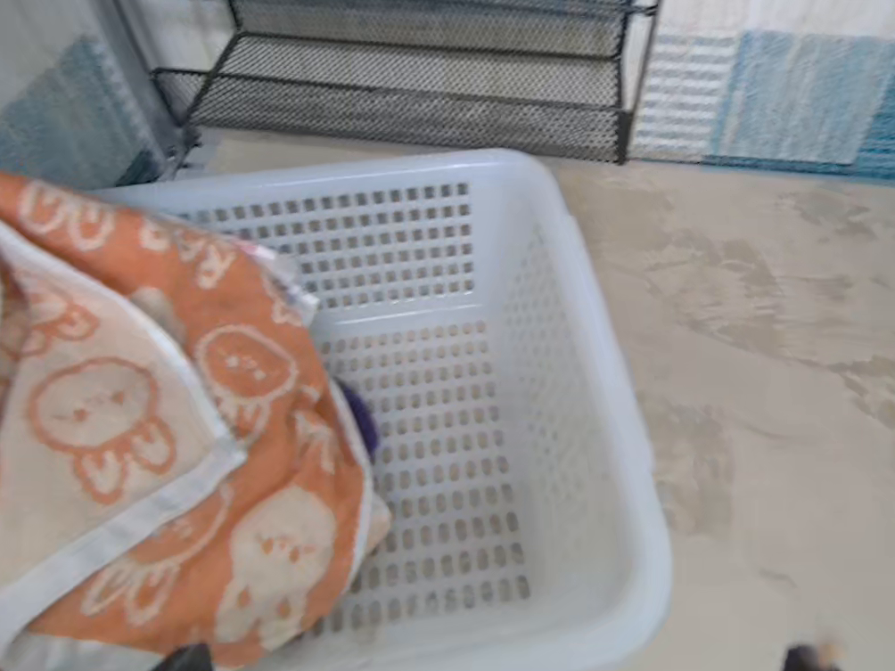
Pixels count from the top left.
To remove the part of the orange towel at pixel [118, 427] from the shot by discarding one half, left or right, which half goes? -> left
Measuring sideways from the orange towel at pixel [118, 427], which edge of the frame, left or right, could a ruler reach in the shortest distance? -> left
